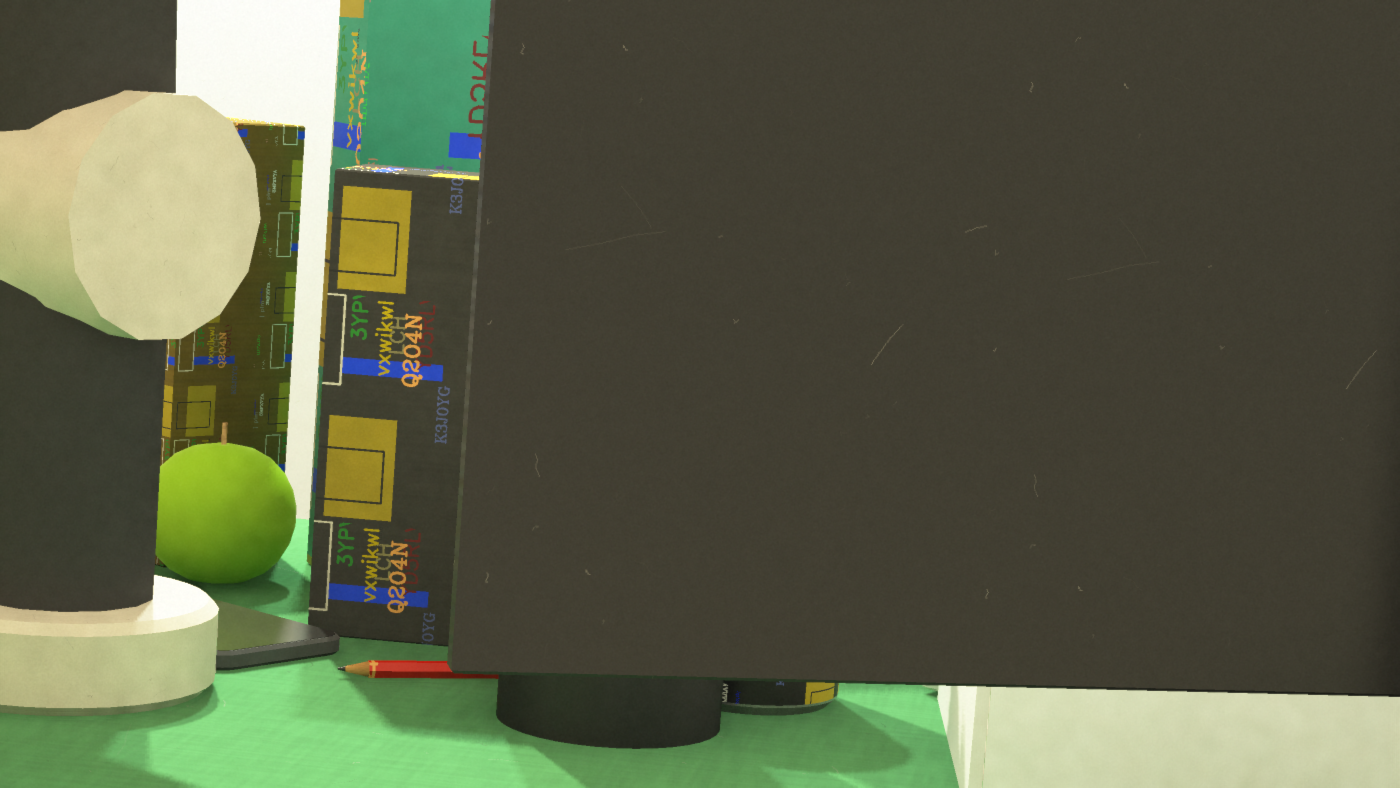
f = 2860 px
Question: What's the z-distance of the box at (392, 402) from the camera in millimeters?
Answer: 1226 mm

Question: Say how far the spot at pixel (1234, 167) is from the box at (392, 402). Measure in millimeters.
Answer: 530 mm

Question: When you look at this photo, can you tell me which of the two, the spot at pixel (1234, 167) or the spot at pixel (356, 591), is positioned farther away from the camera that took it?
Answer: the spot at pixel (356, 591)

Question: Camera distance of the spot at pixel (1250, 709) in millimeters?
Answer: 1011 mm

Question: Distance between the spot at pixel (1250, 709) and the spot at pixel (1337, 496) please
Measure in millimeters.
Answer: 228 mm

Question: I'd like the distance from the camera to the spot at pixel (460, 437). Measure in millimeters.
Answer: 1225 mm

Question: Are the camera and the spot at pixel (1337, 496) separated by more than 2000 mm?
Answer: nope

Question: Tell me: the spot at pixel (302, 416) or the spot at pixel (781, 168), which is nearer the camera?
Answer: the spot at pixel (781, 168)

